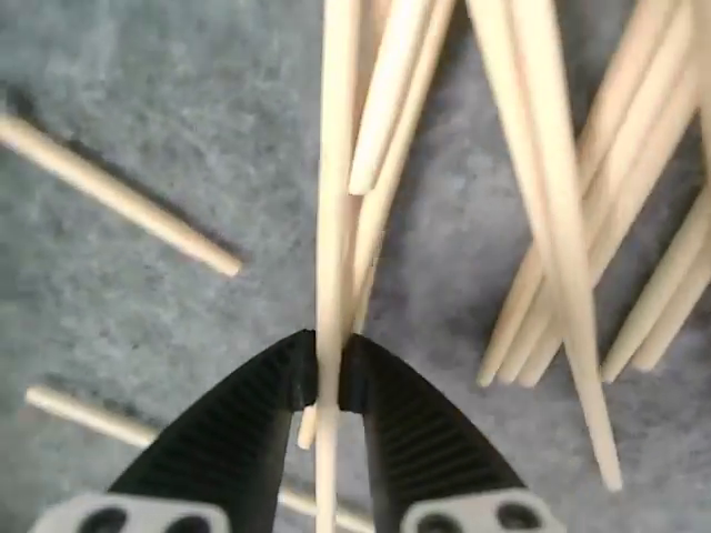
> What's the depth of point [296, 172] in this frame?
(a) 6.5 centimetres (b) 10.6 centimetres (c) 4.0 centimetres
(b) 10.6 centimetres
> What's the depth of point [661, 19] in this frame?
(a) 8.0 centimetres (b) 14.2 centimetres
(a) 8.0 centimetres
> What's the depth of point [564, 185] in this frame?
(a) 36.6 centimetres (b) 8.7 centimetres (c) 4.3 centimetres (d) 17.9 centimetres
(b) 8.7 centimetres
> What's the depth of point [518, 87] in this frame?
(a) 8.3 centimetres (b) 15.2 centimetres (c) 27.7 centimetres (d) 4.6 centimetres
(a) 8.3 centimetres
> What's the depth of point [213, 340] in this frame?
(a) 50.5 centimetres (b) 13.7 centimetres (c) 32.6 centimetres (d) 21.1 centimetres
(b) 13.7 centimetres
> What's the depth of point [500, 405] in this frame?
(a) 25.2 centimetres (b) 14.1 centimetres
(b) 14.1 centimetres
